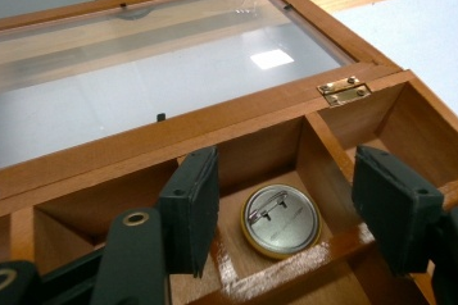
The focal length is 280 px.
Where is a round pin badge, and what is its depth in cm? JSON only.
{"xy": [280, 221], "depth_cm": 14.2}
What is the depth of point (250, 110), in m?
0.138
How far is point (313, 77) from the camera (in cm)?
15.3
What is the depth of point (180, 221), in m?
0.070
